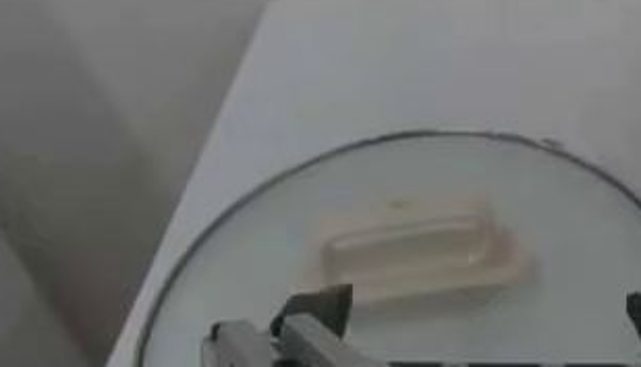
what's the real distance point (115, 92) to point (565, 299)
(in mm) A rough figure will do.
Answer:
From point (115, 92) to point (565, 299) it is 574 mm.
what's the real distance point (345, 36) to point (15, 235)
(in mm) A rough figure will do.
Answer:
From point (345, 36) to point (15, 235) it is 553 mm.
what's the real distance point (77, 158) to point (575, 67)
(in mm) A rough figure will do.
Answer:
From point (77, 158) to point (575, 67) it is 580 mm.
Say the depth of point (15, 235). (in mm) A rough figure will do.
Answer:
In this image, the depth of point (15, 235) is roughly 929 mm.
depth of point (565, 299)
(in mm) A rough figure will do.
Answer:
From the lens, point (565, 299) is about 333 mm away.
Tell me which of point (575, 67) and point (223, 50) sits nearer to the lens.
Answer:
Out of point (575, 67) and point (223, 50), closest to the camera is point (575, 67).
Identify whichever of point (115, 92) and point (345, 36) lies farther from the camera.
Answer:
Between point (115, 92) and point (345, 36), the object deeper in the scene is point (115, 92).
